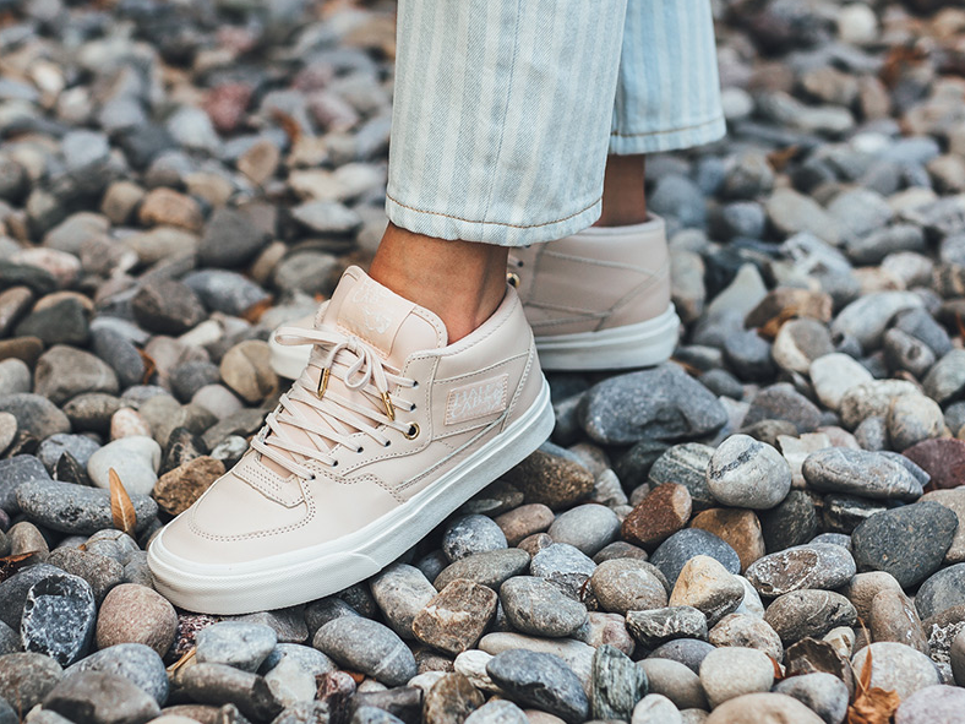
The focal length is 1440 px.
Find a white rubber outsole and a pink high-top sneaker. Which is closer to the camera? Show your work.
White rubber outsole: at (552, 350), depth ≈ 92.6 cm
Pink high-top sneaker: at (358, 455), depth ≈ 76.7 cm
Comparison: 76.7 < 92.6
Answer: pink high-top sneaker
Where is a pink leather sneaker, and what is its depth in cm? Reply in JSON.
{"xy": [582, 300], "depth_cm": 91.2}
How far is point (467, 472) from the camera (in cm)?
79.8
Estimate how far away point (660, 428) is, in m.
0.875
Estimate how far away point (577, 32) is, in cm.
71.3
